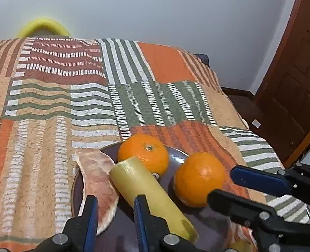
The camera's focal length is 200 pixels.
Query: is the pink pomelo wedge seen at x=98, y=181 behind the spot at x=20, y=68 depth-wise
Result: no
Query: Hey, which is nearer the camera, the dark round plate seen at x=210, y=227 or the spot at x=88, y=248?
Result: I'd say the spot at x=88, y=248.
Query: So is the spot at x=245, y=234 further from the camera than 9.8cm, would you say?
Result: yes
